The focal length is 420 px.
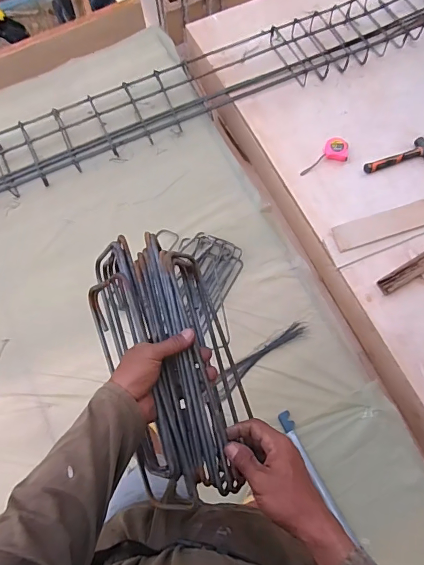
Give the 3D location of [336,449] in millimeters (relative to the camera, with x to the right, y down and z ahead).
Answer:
(413, 553, 1386)

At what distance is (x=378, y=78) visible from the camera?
186.8cm

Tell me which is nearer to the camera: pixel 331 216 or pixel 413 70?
pixel 331 216

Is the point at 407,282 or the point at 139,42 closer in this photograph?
the point at 407,282

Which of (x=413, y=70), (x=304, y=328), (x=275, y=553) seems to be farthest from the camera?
(x=413, y=70)

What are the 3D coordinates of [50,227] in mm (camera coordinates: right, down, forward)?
(-658, -225, 1698)

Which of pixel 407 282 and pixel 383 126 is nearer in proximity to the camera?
pixel 407 282

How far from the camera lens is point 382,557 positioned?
126.5 centimetres

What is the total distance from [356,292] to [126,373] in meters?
1.242

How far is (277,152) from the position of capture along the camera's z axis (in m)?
1.776

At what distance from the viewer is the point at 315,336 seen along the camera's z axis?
1.449m

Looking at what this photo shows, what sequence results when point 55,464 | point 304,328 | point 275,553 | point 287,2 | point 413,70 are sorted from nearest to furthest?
1. point 55,464
2. point 275,553
3. point 304,328
4. point 413,70
5. point 287,2

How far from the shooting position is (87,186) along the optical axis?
1756 millimetres

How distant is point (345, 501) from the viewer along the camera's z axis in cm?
134.2

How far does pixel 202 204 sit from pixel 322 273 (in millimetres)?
547

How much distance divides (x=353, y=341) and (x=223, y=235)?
64.6cm

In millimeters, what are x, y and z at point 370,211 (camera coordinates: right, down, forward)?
(610, -276, 1613)

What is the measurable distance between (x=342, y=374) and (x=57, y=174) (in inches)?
53.65

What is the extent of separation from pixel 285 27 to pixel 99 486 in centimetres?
214.8

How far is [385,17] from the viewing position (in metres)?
1.993

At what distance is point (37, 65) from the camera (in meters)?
2.129

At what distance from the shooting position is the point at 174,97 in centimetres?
186.6

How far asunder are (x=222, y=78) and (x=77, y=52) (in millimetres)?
812
